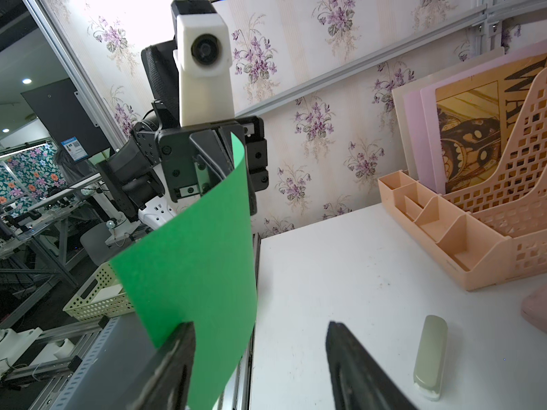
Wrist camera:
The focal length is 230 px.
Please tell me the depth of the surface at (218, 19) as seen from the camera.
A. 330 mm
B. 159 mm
B
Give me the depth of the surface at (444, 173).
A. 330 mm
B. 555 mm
B
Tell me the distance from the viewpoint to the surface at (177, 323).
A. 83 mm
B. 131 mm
A
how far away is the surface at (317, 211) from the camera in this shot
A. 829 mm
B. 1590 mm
A
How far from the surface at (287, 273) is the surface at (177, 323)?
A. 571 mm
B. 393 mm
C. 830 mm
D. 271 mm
A
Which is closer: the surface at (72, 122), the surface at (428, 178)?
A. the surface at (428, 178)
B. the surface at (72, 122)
A
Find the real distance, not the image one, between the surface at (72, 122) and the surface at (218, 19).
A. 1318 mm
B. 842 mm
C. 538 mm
B
